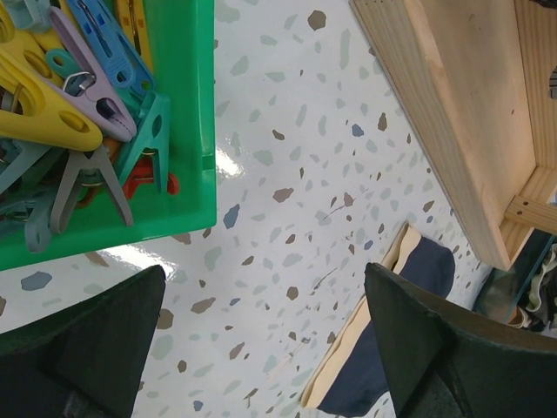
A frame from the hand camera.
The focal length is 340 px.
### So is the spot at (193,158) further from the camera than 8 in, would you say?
nope

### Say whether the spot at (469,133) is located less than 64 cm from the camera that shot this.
yep

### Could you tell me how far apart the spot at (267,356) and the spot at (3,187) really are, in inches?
~12.0 in

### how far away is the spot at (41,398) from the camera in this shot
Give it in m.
~0.070 m

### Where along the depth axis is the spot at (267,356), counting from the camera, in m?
~0.366 m

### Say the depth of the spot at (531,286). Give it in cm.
~64.6 cm

